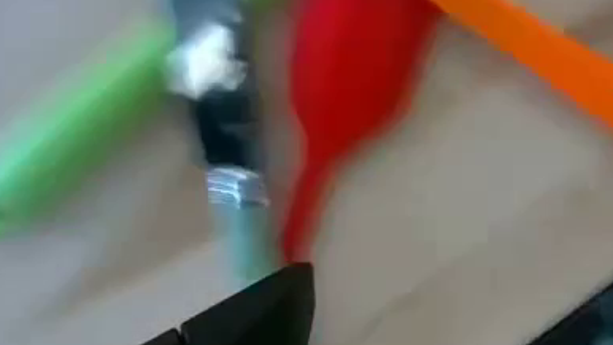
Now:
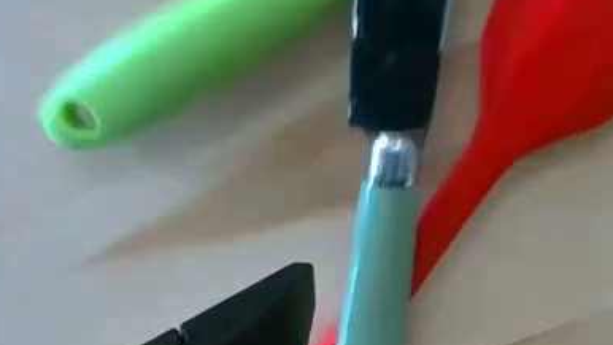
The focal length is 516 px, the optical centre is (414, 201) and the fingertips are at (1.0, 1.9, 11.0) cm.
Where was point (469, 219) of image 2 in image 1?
[324, 217]
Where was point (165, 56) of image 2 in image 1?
[46, 153]
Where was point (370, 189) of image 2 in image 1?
[238, 211]
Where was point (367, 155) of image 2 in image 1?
[225, 188]
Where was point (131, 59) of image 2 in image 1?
[20, 161]
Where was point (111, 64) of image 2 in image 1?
[6, 167]
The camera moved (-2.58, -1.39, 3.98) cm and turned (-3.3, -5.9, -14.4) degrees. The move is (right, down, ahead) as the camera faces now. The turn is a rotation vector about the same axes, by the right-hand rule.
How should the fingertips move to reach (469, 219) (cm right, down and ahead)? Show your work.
In image 1: (324, 217)
Lens distortion: small
Corrected for the turn = (324, 217) rotated by (3.3, 5.9, 14.4) degrees = (380, 172)
Parallax in x = 380 - 469 = -89 px
Pixels from centre = 380 - 414 = -34 px
Depth = (focal length * move right - pixels from centre * move ahead) / parallax = (516 * (-2.58) - (-34) * 3.98) / (-89) = (-1331.28 - (-135.32)) / (-89) = -1195.96 / (-89) = 13.4 cm
Right of the camera = (x - centre x) * depth / focal length = (469 - 414) * 13.4 / 516 = 1.4 cm
Down from the camera = (y - centre y) * depth / focal length = (219 - 201) * 13.4 / 516 = 0.5 cm
Offset = (right, down, depth) - fingertips = (1.4, 0.5, 13.4) - (1.0, 1.9, 11.0) = (0.4, -1.4, 2.4) cm
Between the fingers? no
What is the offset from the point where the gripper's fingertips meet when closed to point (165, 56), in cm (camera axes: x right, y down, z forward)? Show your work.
In image 1: (46, 153)
Lens distortion: small, but the point shifts too little to triangulate reliably
Depth by eye: about 10.4 cm
Right of the camera = (x - centre x) * depth / focal length = (165 - 414) * 10.4 / 516 = -5.0 cm
Down from the camera = (y - centre y) * depth / focal length = (56 - 201) * 10.4 / 516 = -2.9 cm
Offset = (right, down, depth) - fingertips = (-5.0, -2.9, 10.4) - (1.0, 1.9, 11.0) = (-6.0, -4.8, -0.6) cm
Between the fingers? no
